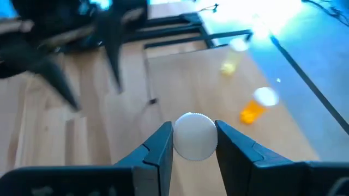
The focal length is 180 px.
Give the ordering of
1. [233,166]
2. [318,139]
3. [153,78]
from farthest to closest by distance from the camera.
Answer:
[318,139] → [153,78] → [233,166]

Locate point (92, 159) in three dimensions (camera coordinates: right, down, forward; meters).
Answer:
(-0.172, 0.125, 0.354)

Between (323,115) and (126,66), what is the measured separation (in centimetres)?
168.4

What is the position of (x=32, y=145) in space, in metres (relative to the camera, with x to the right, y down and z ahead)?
(-0.299, 0.098, 0.358)

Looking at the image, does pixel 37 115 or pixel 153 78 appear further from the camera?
pixel 37 115

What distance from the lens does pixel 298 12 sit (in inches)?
87.84

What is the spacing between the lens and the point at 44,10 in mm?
164

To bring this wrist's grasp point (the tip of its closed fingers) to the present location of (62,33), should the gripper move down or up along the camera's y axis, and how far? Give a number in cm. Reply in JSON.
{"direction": "up", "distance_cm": 8.4}

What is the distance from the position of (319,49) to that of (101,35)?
2378mm

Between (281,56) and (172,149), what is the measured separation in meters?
2.035

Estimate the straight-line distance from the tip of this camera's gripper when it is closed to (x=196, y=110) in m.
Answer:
0.158

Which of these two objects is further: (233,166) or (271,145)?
(271,145)

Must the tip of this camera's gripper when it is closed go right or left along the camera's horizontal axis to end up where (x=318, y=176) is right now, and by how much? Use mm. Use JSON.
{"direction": "right", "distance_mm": 19}

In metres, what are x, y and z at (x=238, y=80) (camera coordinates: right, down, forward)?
(0.103, -0.029, 0.302)

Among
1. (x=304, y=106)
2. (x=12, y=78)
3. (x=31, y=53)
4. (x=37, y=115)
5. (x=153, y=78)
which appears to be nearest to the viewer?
(x=31, y=53)

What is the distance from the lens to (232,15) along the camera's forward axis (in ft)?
6.783

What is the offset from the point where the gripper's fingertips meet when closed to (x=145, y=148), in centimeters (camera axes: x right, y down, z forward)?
(-2.3, 0.2, -4.0)

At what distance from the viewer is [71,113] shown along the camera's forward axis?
1.313 feet

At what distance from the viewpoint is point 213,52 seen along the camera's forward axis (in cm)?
33.3

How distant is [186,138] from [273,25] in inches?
94.23

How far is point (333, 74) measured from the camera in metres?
1.709

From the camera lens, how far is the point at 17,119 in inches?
15.07

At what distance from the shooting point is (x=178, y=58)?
0.318 m

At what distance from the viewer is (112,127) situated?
39.3cm

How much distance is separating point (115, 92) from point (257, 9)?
235.7 cm

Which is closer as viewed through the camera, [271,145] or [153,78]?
[271,145]

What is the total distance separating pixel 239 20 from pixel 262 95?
6.921 ft
